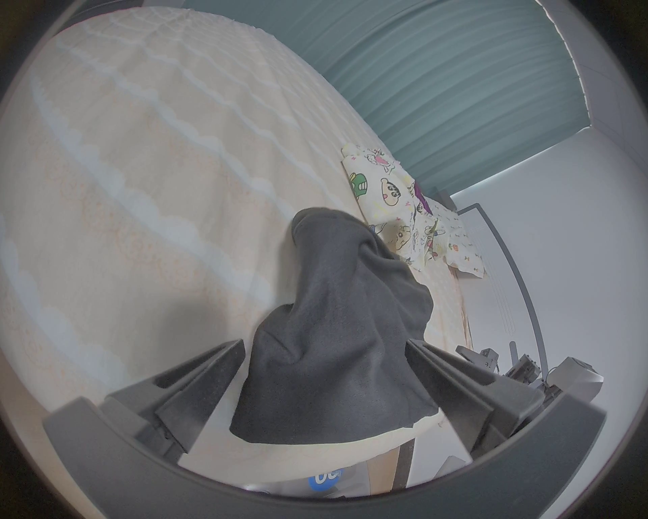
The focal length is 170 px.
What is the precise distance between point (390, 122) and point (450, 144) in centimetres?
58.4

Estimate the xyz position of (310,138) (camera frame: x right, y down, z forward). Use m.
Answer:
(-0.020, -0.187, 0.237)

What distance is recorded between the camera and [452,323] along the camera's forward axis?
0.57 metres

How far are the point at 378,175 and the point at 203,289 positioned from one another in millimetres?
280

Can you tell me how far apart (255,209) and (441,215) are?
1.39 meters

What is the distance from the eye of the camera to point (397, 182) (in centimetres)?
27.3

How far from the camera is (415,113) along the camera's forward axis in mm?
1043

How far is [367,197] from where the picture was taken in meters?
0.26

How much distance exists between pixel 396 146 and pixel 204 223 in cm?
172.2

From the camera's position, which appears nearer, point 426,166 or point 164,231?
point 164,231

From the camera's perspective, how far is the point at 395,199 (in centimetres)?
25.6

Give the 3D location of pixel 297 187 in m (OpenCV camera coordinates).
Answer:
(-0.027, -0.075, 0.172)

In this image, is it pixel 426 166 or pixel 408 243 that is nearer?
pixel 408 243

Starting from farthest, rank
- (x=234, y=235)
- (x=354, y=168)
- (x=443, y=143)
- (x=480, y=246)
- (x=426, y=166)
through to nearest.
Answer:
1. (x=426, y=166)
2. (x=443, y=143)
3. (x=480, y=246)
4. (x=354, y=168)
5. (x=234, y=235)

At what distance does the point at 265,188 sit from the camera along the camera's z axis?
0.14 meters

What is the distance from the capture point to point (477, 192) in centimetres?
127.1

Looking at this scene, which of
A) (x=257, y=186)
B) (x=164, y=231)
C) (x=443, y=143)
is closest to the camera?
(x=164, y=231)

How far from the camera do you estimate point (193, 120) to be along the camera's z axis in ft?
0.33

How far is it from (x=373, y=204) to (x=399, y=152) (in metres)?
1.54

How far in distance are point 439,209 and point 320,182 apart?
1.33 m

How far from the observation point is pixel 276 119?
0.622 ft

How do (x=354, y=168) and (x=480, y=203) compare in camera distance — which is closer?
(x=354, y=168)

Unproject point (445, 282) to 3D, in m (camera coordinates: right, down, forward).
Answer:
(0.546, 0.105, 0.682)
